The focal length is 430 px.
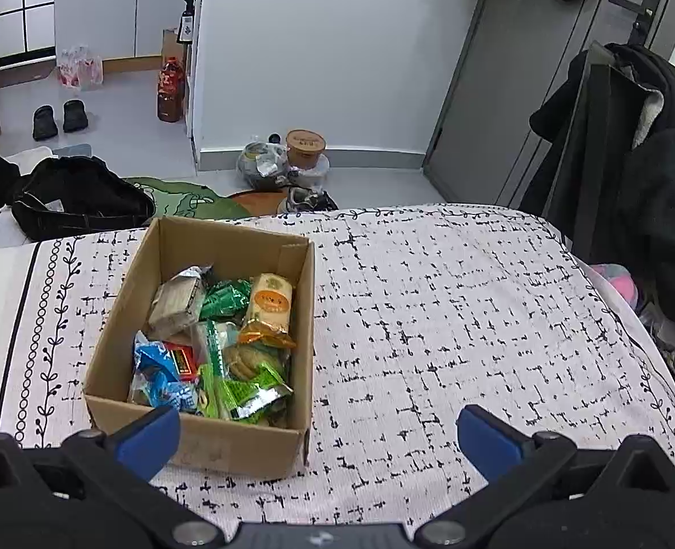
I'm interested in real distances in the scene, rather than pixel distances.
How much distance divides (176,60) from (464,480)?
1.764m

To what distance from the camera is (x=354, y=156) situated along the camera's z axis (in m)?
1.626

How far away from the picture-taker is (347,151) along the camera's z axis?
5.240 ft

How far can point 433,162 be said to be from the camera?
1.707 m

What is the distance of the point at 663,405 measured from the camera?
1.364 feet

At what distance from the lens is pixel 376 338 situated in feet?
1.463

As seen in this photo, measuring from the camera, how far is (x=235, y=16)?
1146 millimetres

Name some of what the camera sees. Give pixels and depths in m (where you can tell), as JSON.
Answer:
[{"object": "open cardboard box", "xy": [300, 291]}, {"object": "tub", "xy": [305, 148], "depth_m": 1.365}, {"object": "black bag", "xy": [84, 206], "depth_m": 0.927}, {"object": "black-and-white patterned cover", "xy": [467, 325], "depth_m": 0.483}]

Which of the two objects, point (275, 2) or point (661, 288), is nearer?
point (661, 288)

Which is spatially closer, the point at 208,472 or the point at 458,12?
the point at 208,472

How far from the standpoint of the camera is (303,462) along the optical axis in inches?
12.88

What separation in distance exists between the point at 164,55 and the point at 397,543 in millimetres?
2070

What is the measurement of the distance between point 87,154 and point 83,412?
1.426 metres

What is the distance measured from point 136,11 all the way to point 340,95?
4.696ft

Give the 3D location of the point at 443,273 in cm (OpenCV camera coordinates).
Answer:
(13.7, -0.3, 53.9)

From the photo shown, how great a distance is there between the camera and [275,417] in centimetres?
32.5

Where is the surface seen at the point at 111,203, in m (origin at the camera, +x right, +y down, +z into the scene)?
(-0.595, -0.197, 1.002)

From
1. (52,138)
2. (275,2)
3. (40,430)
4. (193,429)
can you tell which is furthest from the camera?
(52,138)
